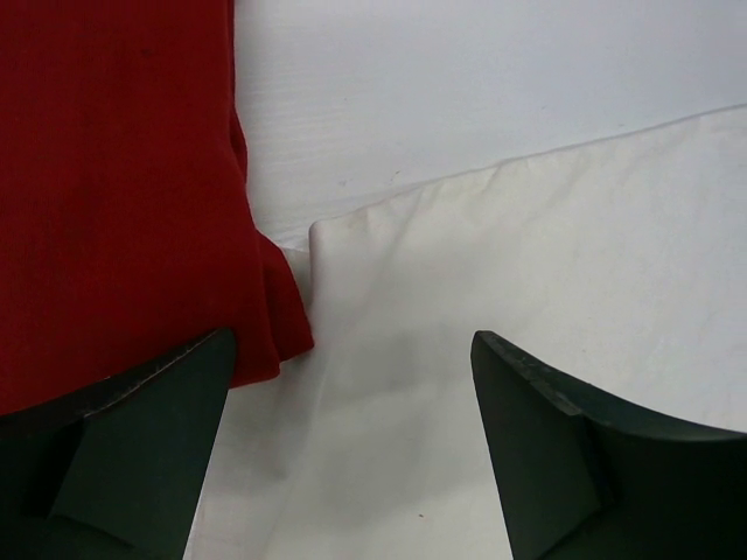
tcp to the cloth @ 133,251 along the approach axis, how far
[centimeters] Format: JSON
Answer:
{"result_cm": 1.7}
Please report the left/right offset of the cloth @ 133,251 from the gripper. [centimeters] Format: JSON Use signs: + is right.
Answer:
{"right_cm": -6.9}
